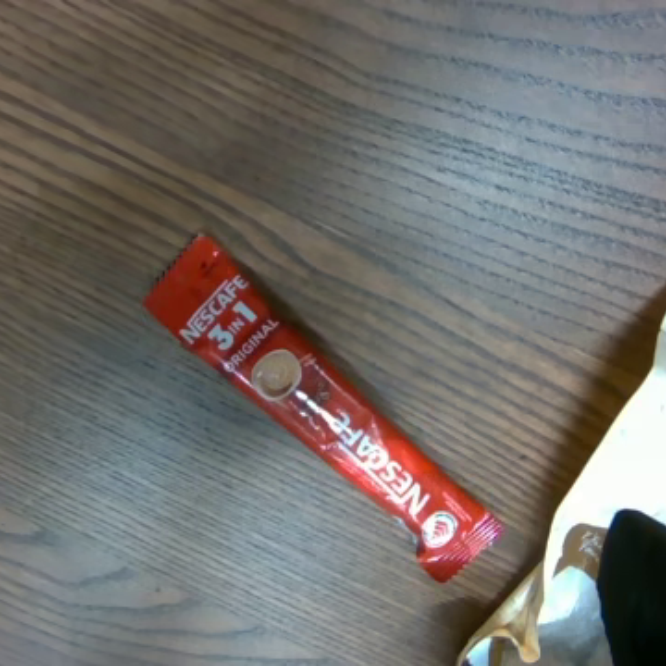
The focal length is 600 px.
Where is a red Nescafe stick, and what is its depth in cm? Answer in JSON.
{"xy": [206, 302], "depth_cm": 20.8}
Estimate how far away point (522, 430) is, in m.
0.22
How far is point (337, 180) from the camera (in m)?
0.20
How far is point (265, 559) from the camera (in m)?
0.25
